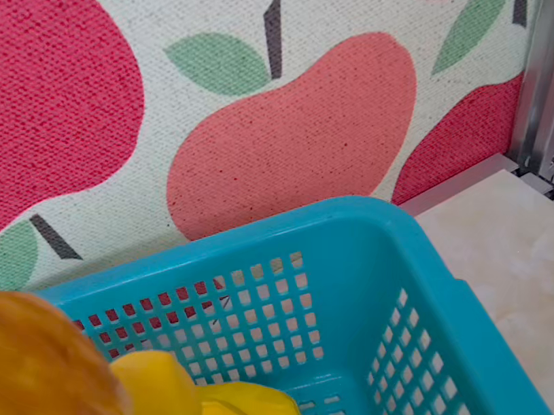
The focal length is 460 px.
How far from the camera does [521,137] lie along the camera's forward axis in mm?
416

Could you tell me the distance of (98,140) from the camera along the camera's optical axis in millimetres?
272

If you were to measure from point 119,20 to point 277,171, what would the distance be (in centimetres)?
14.5

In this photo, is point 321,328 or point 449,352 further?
point 321,328

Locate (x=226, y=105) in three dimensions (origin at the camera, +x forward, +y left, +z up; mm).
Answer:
(296, 35, 59)

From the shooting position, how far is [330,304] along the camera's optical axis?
0.894 feet

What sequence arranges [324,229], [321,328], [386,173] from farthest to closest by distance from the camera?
[386,173]
[321,328]
[324,229]

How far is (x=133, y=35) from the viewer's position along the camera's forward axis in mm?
250

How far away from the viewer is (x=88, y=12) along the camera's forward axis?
9.23 inches

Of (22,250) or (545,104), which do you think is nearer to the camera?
(22,250)

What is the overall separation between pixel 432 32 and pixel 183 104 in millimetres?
163

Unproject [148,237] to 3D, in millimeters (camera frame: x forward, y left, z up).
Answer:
(323, 95, -20)

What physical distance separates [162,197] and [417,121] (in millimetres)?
191

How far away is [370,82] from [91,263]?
0.22 meters

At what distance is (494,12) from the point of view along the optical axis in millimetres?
342

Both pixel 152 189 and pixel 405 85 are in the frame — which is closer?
pixel 152 189

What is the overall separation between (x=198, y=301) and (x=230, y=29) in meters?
0.14

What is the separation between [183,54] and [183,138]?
0.161 feet

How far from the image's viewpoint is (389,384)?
256 millimetres

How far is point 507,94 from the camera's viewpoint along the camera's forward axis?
1.289 ft

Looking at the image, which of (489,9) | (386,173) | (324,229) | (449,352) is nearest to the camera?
(449,352)

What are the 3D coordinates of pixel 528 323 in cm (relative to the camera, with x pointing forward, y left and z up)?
(31.7, -14.8, -6.9)

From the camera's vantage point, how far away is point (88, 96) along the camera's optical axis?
25.6cm
